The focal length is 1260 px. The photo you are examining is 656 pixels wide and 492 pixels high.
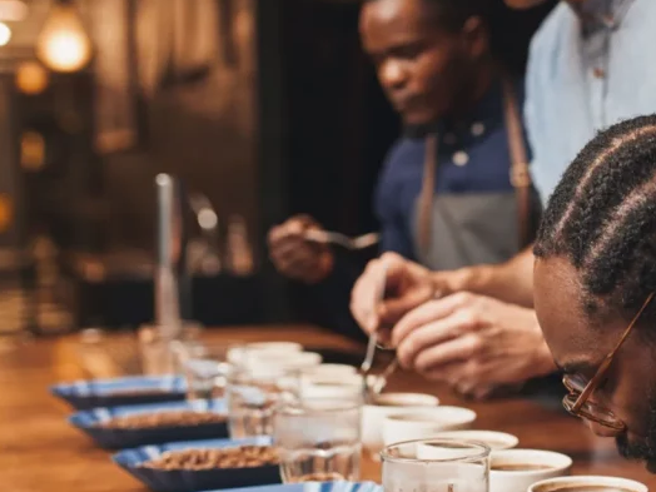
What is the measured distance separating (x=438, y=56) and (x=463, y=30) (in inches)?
4.0

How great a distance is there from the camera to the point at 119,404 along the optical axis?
2.48 metres

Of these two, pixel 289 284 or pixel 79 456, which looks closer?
pixel 79 456

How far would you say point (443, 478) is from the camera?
128cm

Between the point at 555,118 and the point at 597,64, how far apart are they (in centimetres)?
22

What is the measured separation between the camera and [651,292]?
3.75 feet

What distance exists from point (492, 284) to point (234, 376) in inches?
23.0

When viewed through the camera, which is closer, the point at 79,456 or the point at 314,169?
the point at 79,456

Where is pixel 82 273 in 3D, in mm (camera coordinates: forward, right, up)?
(9936, -1880, -215)

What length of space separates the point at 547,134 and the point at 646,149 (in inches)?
53.8

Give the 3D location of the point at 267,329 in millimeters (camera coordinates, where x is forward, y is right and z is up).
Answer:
(4166, -197, -275)

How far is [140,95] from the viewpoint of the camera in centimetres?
853

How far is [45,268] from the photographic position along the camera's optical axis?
1153cm

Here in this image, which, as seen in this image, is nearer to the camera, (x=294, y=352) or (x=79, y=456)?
(x=79, y=456)

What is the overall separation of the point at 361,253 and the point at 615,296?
507 centimetres

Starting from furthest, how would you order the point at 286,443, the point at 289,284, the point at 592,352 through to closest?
the point at 289,284
the point at 286,443
the point at 592,352

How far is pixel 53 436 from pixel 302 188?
4946 mm

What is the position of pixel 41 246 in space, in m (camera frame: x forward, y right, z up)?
(11.39, -2.50, 0.00)

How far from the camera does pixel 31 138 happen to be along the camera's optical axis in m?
11.8

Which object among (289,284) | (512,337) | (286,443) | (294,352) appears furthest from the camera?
(289,284)

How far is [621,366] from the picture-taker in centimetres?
119

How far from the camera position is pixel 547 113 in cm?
252

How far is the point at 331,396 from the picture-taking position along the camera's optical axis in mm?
1857
